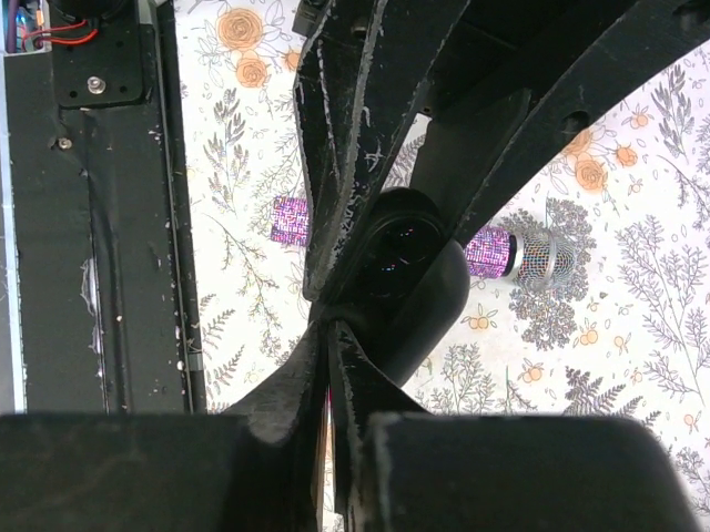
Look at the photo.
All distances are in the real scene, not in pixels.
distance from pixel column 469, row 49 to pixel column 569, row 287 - 327mm
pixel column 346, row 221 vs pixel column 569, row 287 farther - pixel column 569, row 287
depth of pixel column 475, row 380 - 399mm
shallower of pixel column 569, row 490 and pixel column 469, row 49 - pixel column 569, row 490
